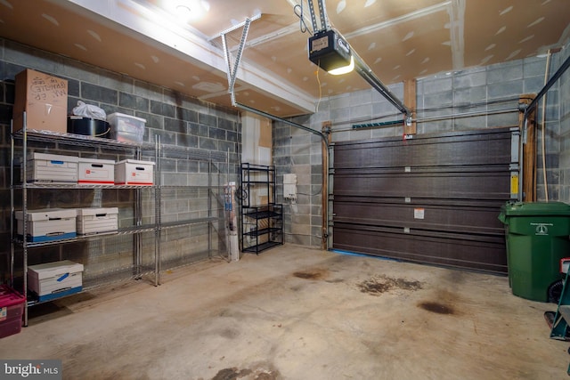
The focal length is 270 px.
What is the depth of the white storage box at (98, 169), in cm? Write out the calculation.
Edge pixels: (77, 172), (114, 172)
Physical span ≈ 36.4 cm
Span in pixels = 114 - 77 = 37 px
Depth = focal length * physical span / span in pixels = 270 * 36.4 / 37 = 265.6 cm
